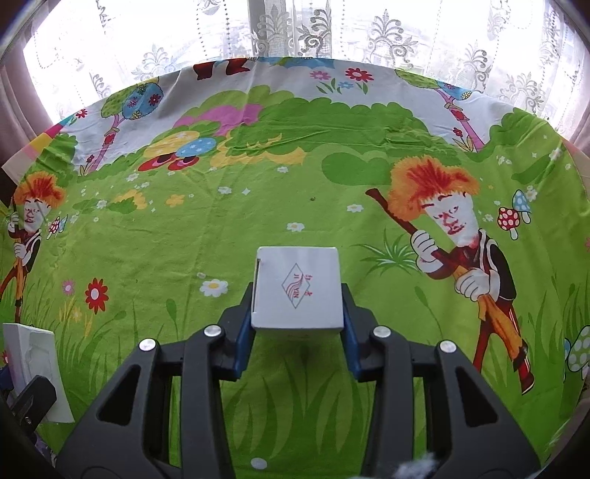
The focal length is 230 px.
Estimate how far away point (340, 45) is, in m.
0.289
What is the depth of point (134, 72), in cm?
30.8
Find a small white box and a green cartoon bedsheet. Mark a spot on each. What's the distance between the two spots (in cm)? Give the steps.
Small white box: at (298, 290), depth: about 9.6 cm
Green cartoon bedsheet: at (146, 203), depth: about 19.7 cm
Gap across the image: about 16.7 cm
Depth gap = 19.7 - 9.6 = 10.1 cm
Total distance = sqrt(gap across the image^2 + depth gap^2) = sqrt(16.7^2 + 10.1^2) = 19.5 cm
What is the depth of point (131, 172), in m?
0.232
